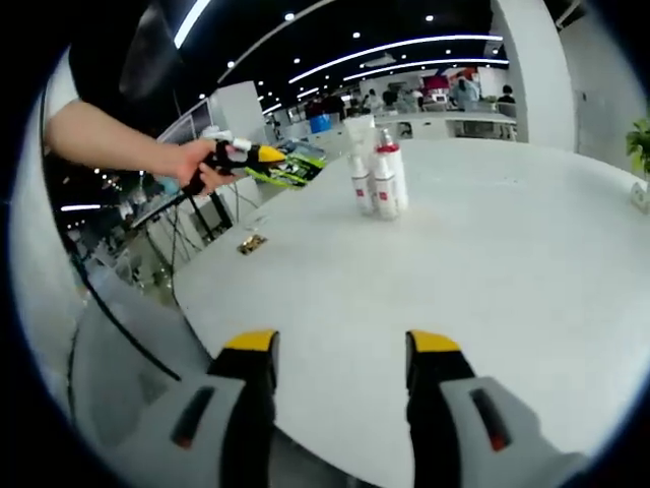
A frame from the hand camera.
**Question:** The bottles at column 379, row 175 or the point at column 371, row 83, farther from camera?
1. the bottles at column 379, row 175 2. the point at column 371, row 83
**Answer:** 2. the point at column 371, row 83

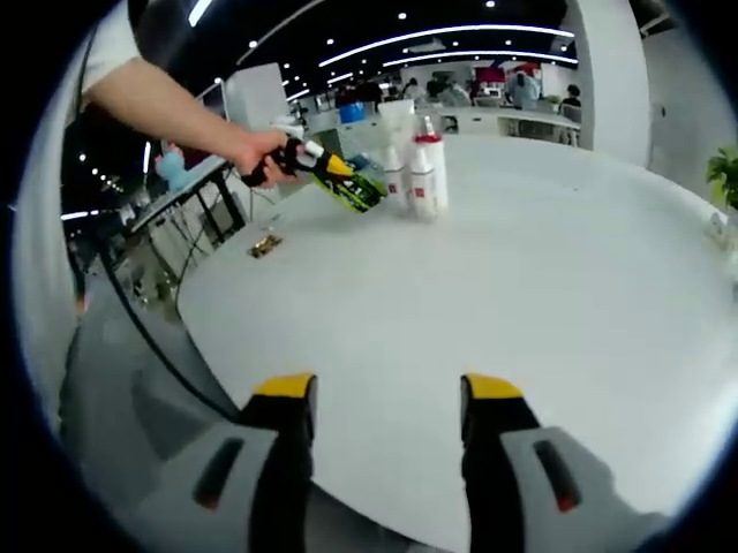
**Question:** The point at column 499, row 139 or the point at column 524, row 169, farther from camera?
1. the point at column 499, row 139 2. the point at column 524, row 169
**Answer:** 1. the point at column 499, row 139

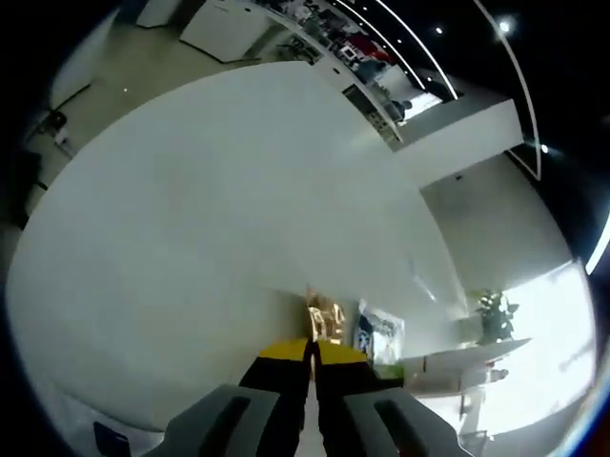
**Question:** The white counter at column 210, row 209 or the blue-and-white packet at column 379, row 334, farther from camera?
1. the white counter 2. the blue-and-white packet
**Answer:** 2. the blue-and-white packet

